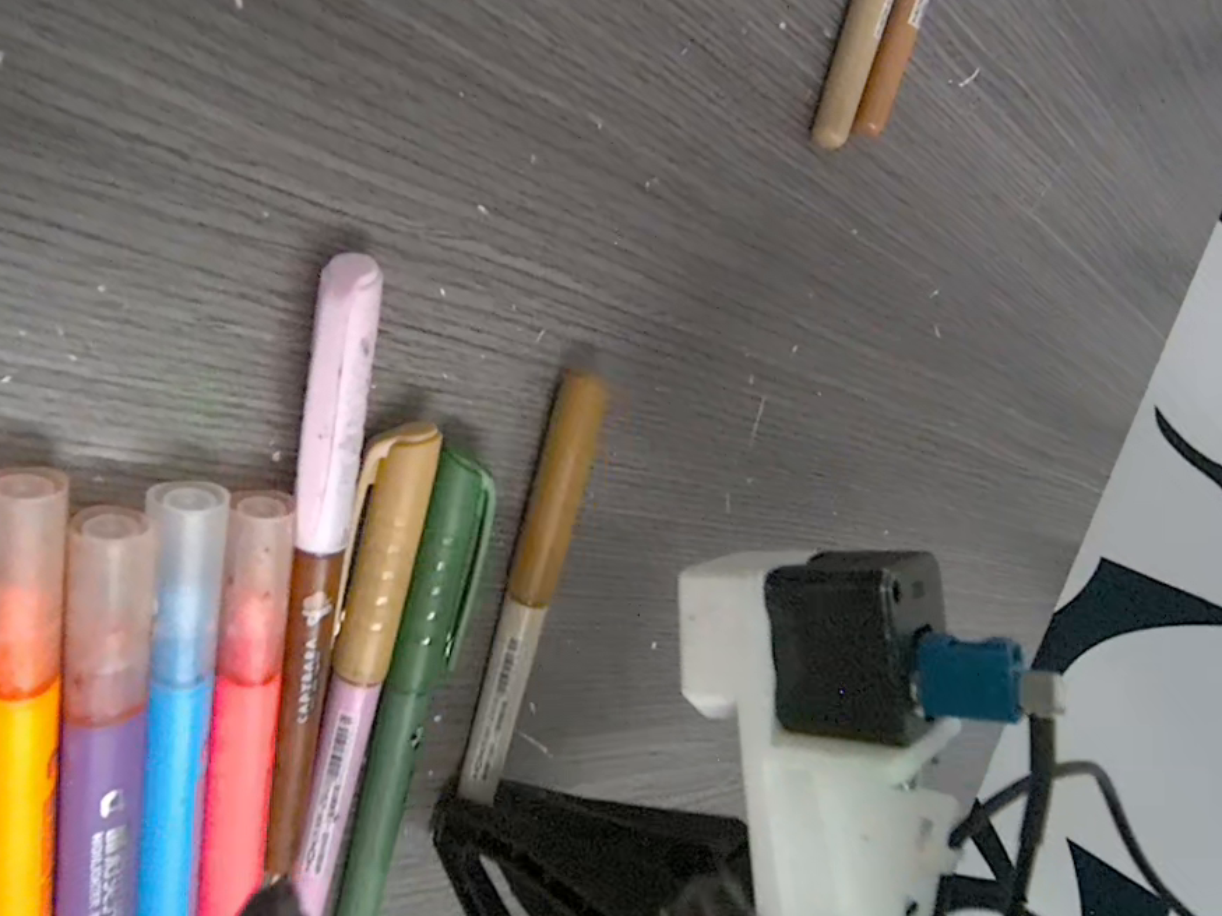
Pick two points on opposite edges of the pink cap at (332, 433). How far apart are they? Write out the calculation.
Real span ~ 5.9 cm
Edges: (318, 555), (354, 253)
Span in pixels = sqrt((354 - 318)**2 + (555 - 253)**2) = 304 px
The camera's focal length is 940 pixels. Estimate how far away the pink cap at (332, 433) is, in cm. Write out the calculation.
Distance from the camera = focal length * real span / span in pixels = 940 * 5.9 / 304 = 18.2 cm
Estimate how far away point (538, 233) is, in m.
0.226
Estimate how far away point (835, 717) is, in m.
0.178
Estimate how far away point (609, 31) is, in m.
0.221
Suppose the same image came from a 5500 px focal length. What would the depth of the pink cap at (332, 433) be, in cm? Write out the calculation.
Distance from the camera = focal length * real span / span in pixels = 5500 * 5.9 / 304 = 106.7 cm
